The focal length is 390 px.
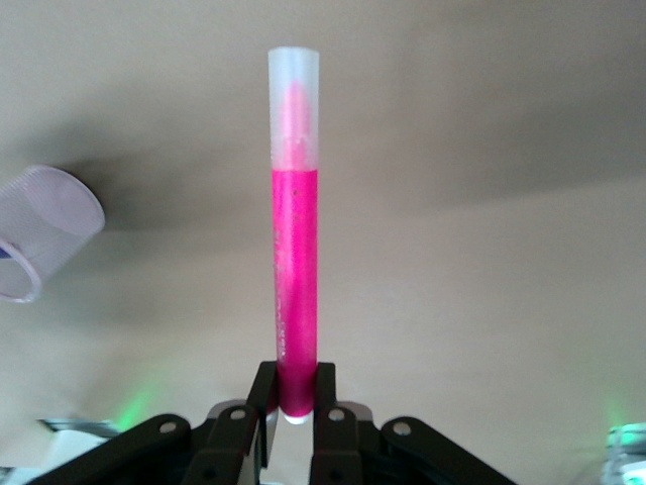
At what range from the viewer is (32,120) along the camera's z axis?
1.103 ft

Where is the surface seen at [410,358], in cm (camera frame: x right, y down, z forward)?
(9.9, 13.3, 45.4)

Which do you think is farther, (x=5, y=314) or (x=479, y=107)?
(x=5, y=314)

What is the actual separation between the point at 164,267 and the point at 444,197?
303 millimetres

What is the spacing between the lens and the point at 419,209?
1.069 ft

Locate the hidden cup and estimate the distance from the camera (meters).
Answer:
(41, 230), 0.332 meters

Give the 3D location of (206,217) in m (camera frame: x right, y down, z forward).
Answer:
(-0.114, -0.025, 0.372)

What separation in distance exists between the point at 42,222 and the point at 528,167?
0.399 metres

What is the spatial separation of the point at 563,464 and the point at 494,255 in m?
0.409

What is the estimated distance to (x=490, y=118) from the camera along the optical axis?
0.269 meters

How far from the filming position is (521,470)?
1.896 ft

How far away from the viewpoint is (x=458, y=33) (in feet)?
0.789

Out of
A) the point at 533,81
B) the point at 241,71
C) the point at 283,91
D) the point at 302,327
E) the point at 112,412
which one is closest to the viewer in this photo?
the point at 283,91

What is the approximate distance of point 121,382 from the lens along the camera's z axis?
2.057 ft

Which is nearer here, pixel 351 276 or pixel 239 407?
pixel 239 407

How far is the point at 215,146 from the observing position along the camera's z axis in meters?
0.321

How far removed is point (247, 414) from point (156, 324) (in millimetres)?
436

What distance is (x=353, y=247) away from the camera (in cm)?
36.3
